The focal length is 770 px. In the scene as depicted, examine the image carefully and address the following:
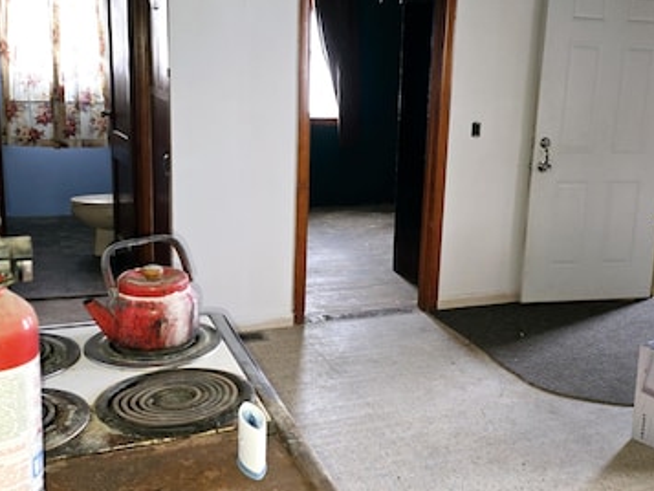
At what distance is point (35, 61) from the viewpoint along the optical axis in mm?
6081

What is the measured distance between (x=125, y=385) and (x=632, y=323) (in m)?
3.56

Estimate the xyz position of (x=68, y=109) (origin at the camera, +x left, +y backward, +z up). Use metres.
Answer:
(2.00, -6.22, 1.07)

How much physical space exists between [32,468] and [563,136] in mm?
4038

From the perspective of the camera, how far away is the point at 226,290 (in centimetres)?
404

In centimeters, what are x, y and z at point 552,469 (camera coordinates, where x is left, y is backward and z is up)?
(-82, -275, -81)

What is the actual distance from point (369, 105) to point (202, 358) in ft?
19.8

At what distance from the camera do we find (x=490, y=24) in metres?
4.21

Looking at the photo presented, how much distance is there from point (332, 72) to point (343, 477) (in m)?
5.10

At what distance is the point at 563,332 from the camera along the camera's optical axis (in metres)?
4.12

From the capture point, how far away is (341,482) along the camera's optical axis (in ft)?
8.75

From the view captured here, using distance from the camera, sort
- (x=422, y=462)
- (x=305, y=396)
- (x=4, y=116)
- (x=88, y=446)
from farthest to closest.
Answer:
1. (x=4, y=116)
2. (x=305, y=396)
3. (x=422, y=462)
4. (x=88, y=446)

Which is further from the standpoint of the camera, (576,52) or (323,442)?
(576,52)

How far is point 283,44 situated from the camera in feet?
12.7

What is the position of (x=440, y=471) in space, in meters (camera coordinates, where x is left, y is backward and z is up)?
(-0.41, -2.74, -0.81)

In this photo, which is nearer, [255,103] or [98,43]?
[255,103]

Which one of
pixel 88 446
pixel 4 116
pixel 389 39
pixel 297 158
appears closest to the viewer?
pixel 88 446

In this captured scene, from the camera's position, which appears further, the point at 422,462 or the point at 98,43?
the point at 98,43

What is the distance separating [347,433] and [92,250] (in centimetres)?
319

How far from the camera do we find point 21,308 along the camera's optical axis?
800 millimetres

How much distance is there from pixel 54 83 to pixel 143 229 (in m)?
2.20

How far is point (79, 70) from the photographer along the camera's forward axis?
20.2 ft

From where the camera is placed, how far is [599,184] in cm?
452
